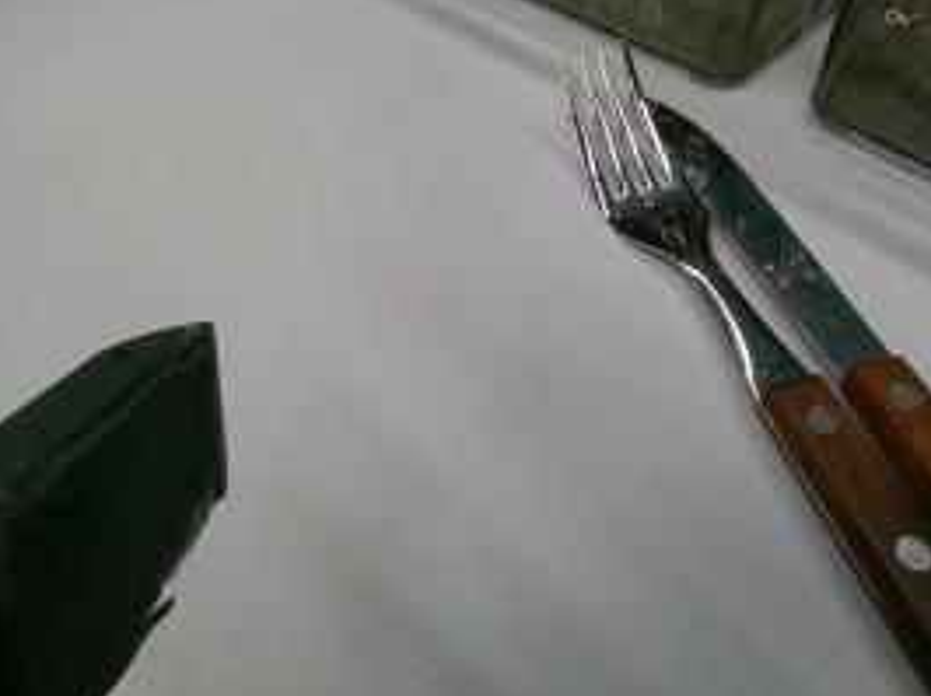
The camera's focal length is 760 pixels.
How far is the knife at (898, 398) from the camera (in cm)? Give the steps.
Actual size ~ 1.3 cm
Endpoints: (866, 423), (922, 381)
Size in pixels = sqrt((922 - 866)**2 + (423 - 381)**2) = 70 px
Distance from the camera = focal length * actual size / size in pixels = 760 * 1.3 / 70 = 14.1 cm
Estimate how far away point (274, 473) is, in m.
0.15
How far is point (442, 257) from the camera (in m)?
0.18
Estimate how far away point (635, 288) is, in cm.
17.2
